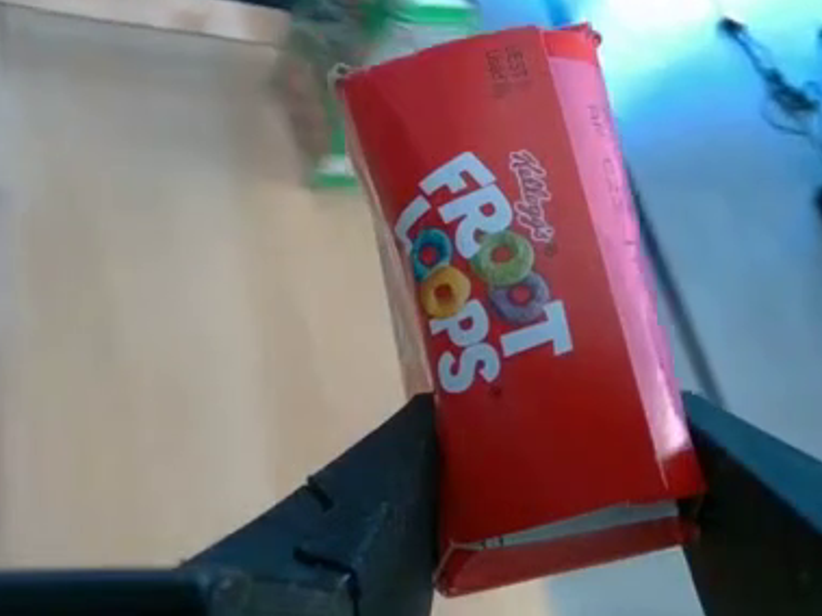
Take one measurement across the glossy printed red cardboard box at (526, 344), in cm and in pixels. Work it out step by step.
True size: about 7.0 cm
Edges: (457, 42), (578, 566)
Apparent size = sqrt((578 - 457)^2 + (566 - 42)^2) = 538 px
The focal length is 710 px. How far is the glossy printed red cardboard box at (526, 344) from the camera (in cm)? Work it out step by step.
Depth = focal length * true size / apparent size = 710 * 7.0 / 538 = 9.2 cm
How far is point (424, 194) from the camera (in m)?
0.092
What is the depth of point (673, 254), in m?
2.117
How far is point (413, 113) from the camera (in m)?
0.093
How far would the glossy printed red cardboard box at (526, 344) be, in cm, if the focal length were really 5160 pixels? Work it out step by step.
Depth = focal length * true size / apparent size = 5160 * 7.0 / 538 = 67.1 cm
